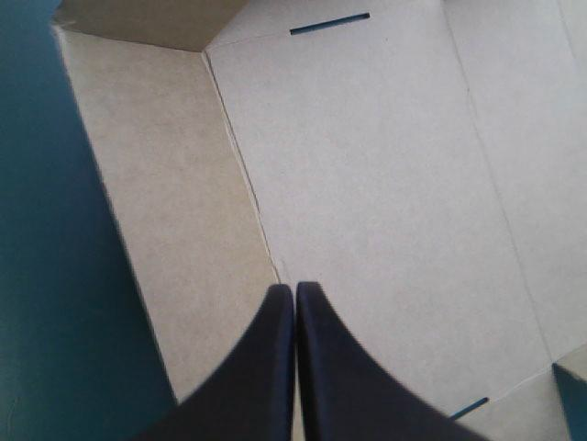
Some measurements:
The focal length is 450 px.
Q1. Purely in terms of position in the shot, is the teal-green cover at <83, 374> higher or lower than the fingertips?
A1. Lower

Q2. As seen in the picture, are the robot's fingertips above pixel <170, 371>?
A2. Yes

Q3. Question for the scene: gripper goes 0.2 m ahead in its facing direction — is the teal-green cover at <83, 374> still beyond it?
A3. No

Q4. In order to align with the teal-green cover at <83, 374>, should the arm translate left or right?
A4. Left

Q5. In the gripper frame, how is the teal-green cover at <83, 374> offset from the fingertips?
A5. Left: 0.112 m / down: 0.104 m / forward: 0.096 m

